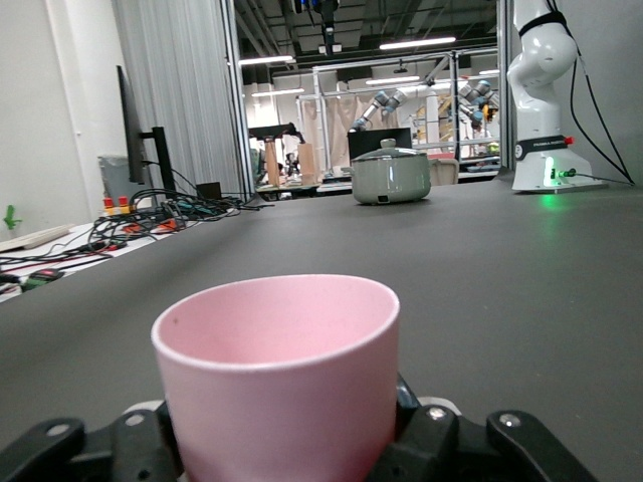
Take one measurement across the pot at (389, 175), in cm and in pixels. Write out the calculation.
Physical size ≈ 23.6 cm
Opposite edges: (351, 175), (429, 166)
Size in the image = √((429 − 351)² + (175 − 166)²) = 79 px
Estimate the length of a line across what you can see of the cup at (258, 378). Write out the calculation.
Physical size ≈ 6.2 cm
Opposite edges: (162, 378), (396, 378)
Size in the image = 396 − 162 = 234 px
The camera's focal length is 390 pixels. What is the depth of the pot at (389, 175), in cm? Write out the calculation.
Distance = focal length × physical size / size in the image = 390 × 23.6 / 79 = 116.5 cm
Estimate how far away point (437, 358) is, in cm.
24.0
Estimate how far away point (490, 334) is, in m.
0.264
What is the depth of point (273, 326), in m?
0.147
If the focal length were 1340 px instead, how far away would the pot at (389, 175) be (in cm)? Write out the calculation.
Distance = focal length × physical size / size in the image = 1340 × 23.6 / 79 = 400.3 cm
